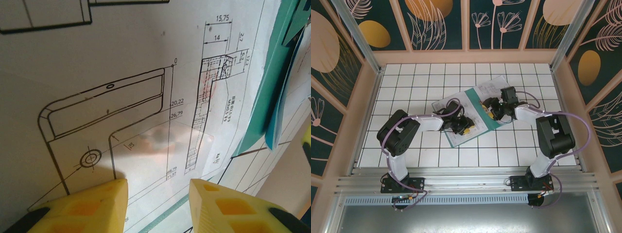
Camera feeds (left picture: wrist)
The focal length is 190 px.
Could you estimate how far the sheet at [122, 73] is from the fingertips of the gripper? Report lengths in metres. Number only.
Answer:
0.059
